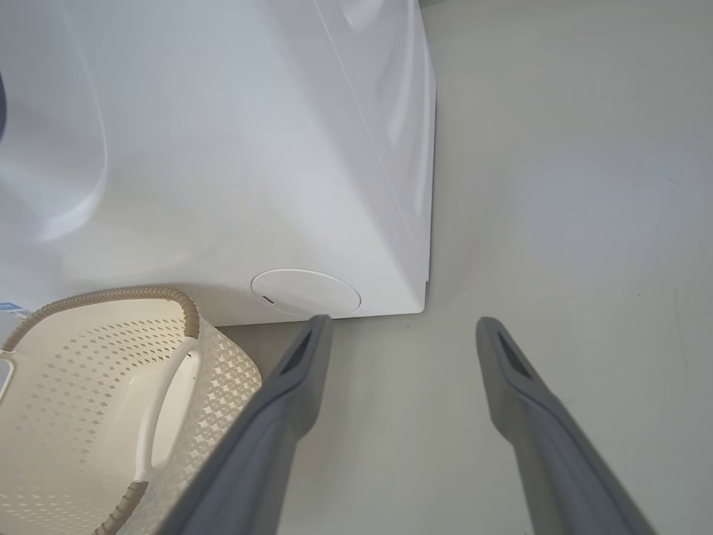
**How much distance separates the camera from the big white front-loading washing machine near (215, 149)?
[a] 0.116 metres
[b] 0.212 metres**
[b] 0.212 metres

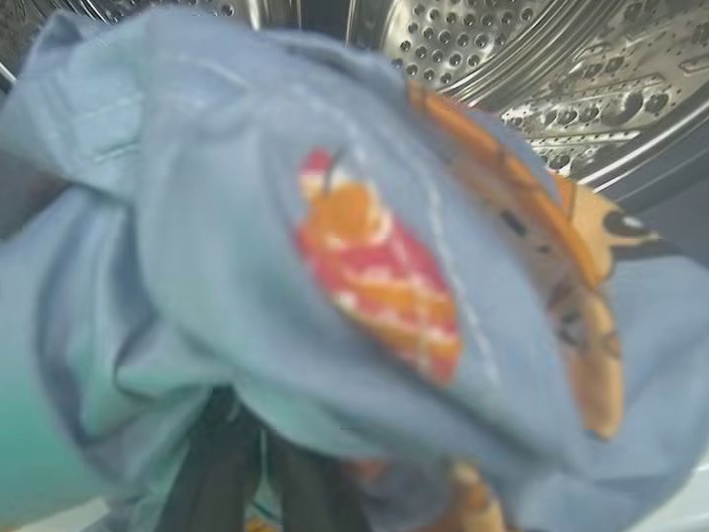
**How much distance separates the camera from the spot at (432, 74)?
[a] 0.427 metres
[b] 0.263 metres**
[a] 0.427 metres

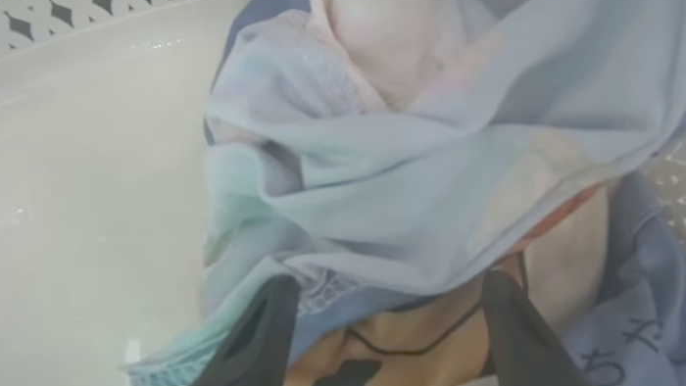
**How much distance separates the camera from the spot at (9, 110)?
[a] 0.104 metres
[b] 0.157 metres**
[b] 0.157 metres

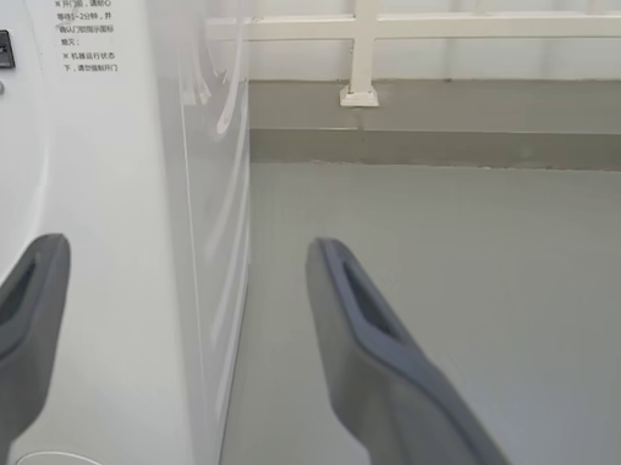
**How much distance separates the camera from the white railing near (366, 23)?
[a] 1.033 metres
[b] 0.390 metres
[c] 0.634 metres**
[a] 1.033 metres

